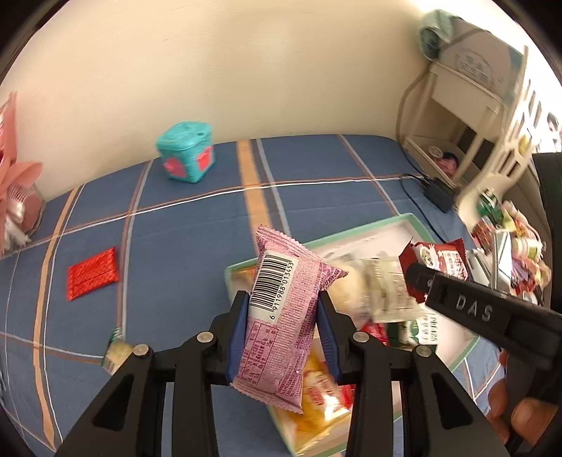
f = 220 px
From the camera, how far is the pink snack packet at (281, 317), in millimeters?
106 millimeters.
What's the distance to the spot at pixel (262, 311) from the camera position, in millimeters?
107 millimeters.
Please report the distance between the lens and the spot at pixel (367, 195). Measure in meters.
0.346 meters.
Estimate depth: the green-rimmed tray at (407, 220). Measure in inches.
11.9 inches.
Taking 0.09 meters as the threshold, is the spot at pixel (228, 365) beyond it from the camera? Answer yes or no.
No.
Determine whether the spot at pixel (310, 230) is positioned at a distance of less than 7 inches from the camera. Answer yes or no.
No.
